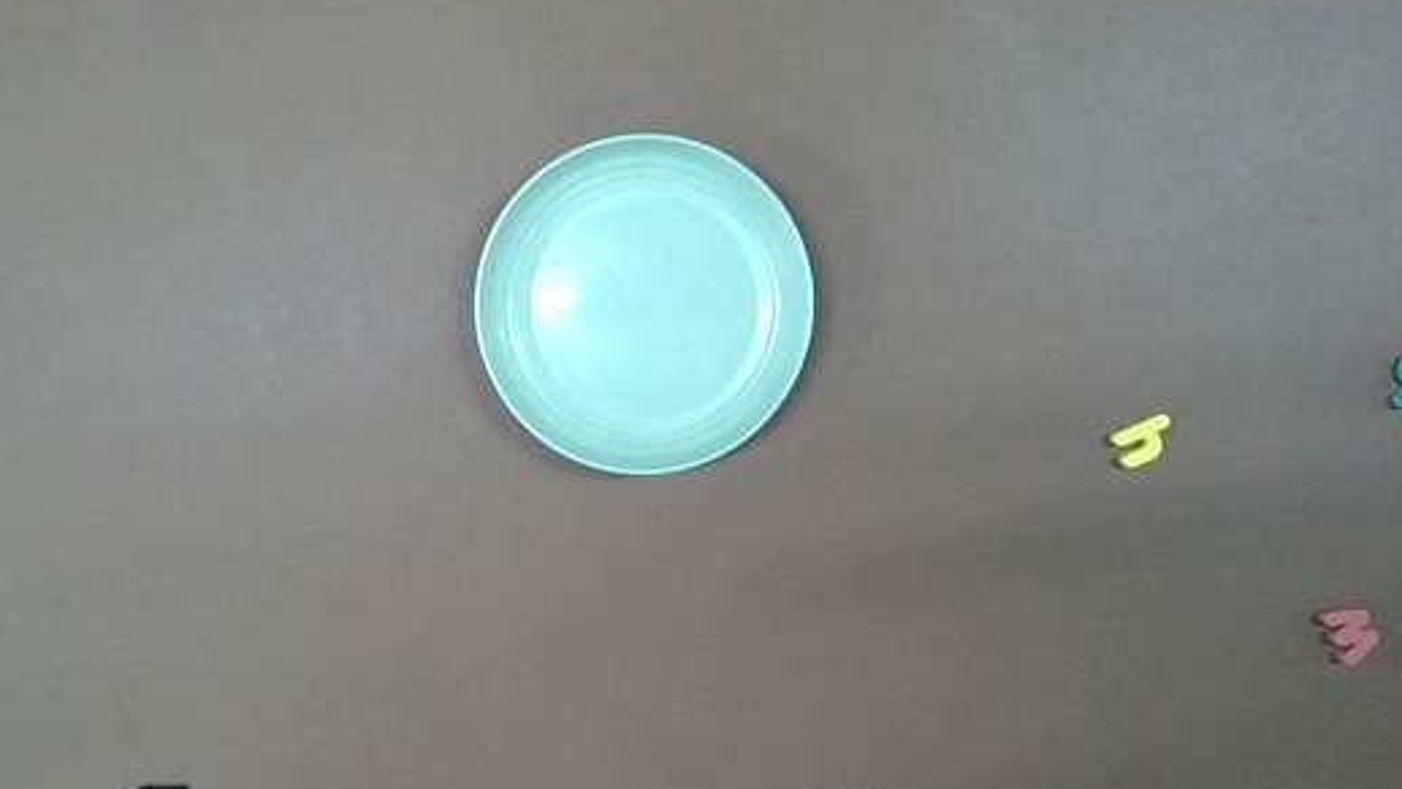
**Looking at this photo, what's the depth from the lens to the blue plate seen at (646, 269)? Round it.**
It's about 64 centimeters away.

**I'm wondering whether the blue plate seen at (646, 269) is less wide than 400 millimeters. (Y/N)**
Y

